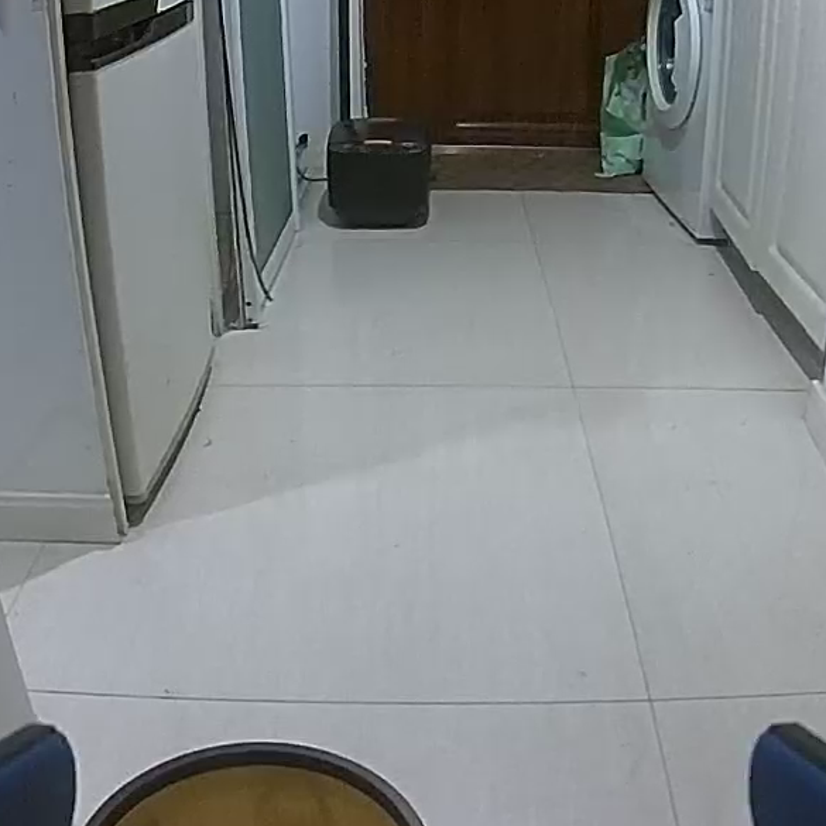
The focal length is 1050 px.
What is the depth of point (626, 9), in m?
2.919
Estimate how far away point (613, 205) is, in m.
2.772
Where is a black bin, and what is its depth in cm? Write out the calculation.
Pixel: (379, 160)
Opposite edges: (328, 173), (429, 173)
Apparent span = 429 - 328 = 101 px
Physical span ~ 25.0 cm
Depth = focal length * physical span / apparent span = 1050 * 25.0 / 101 = 259.9 cm
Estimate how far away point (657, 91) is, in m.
2.620
